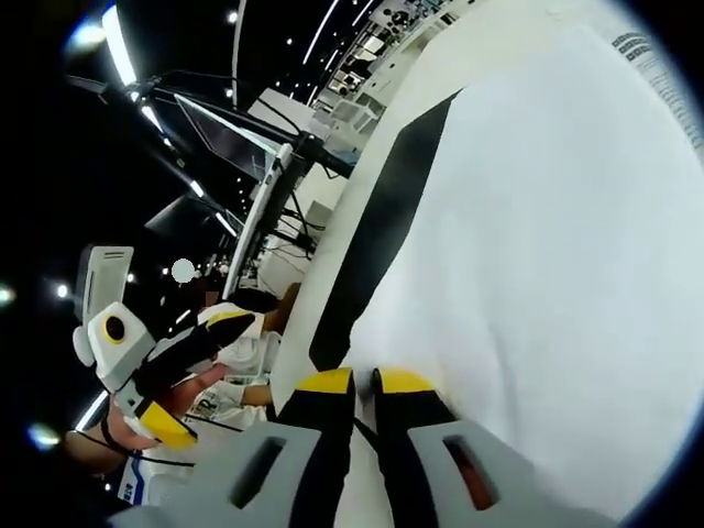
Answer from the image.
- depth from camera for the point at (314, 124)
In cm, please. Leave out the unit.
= 319.7
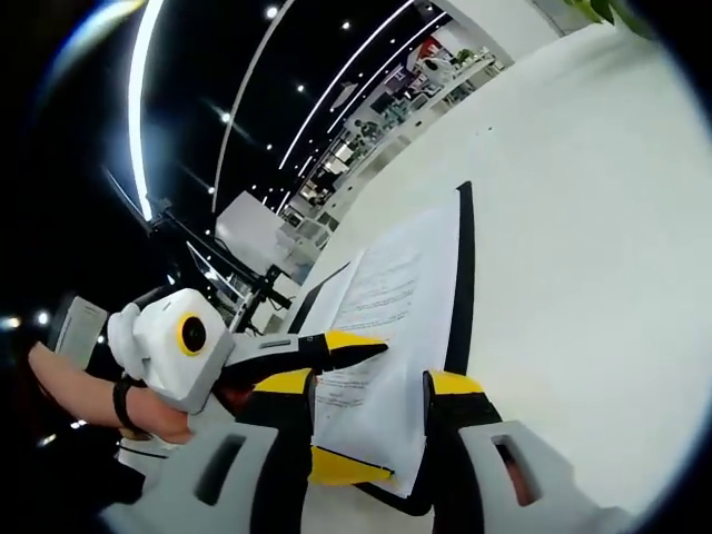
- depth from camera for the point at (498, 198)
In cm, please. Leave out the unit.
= 18.9
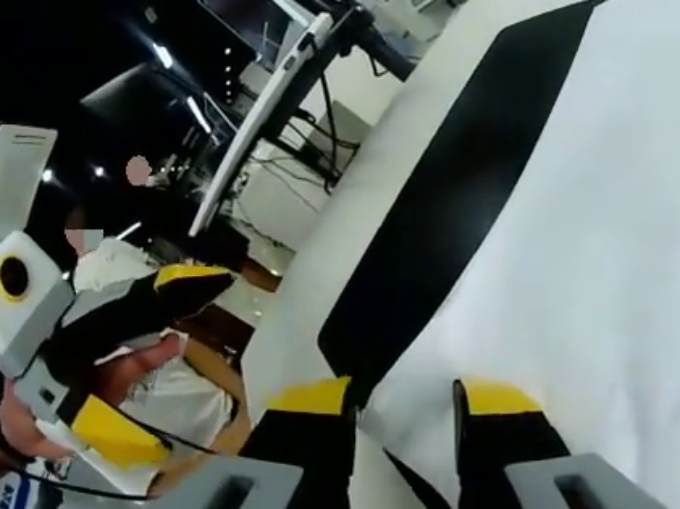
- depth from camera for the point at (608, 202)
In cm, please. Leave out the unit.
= 9.4
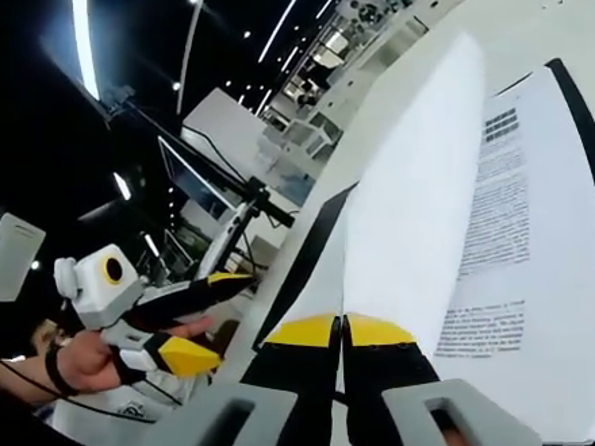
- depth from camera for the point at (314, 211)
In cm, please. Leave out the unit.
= 61.3
